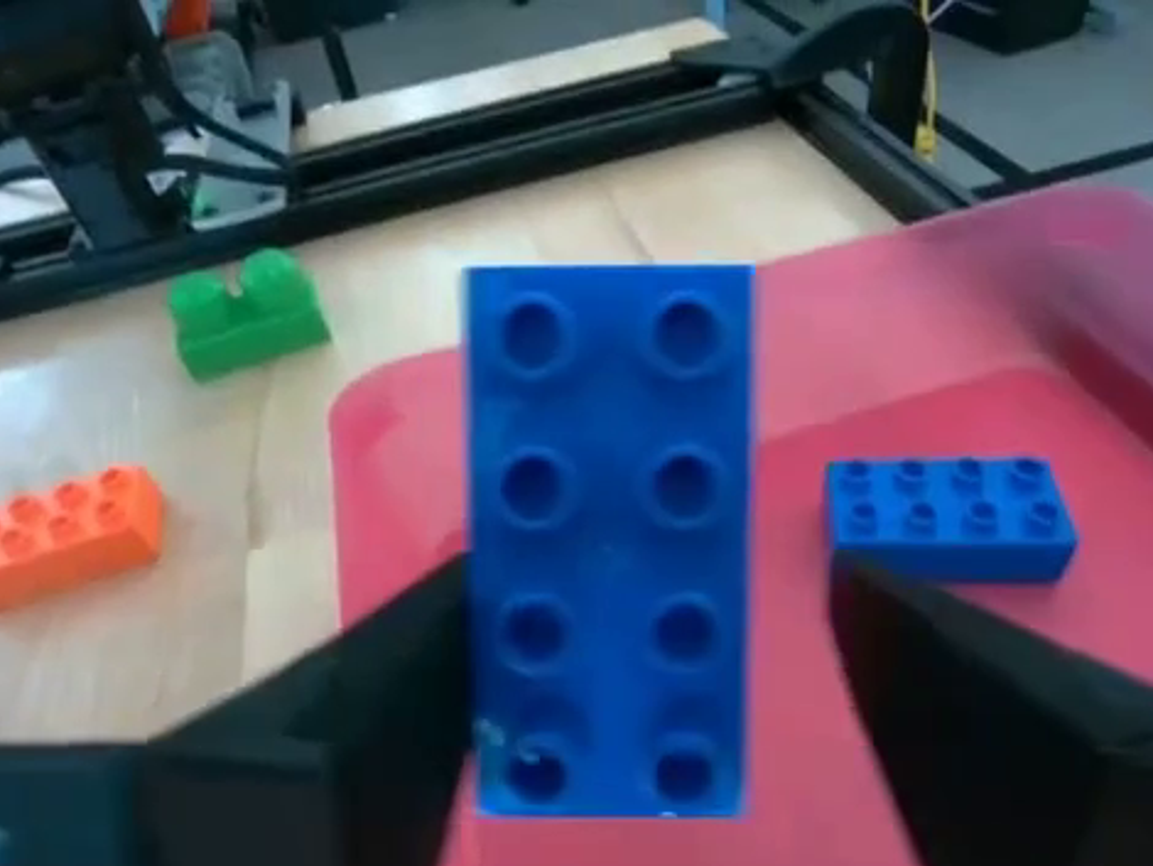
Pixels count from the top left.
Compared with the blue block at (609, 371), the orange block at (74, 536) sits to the left in the photo.
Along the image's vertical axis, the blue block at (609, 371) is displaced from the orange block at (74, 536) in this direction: up.
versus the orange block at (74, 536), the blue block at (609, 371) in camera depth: closer
